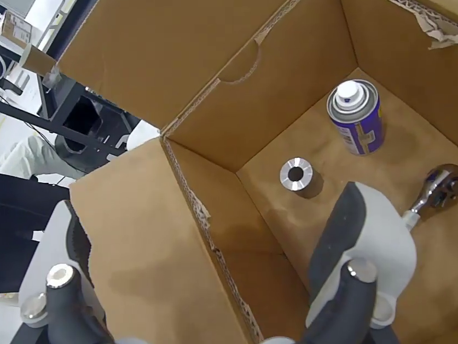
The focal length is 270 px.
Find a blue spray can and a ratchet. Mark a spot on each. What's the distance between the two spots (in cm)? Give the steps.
Blue spray can: at (359, 120), depth ≈ 23.2 cm
Ratchet: at (441, 188), depth ≈ 24.0 cm
Offset across the image ≈ 10.3 cm
Depth offset = 24.0 - 23.2 = 0.8 cm
Total distance = sqrt(offset across the image^2 + depth offset^2) = sqrt(10.3^2 + 0.8^2) = 10.3 cm
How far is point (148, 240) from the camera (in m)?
0.241
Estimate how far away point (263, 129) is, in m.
0.359
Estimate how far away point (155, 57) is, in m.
0.235
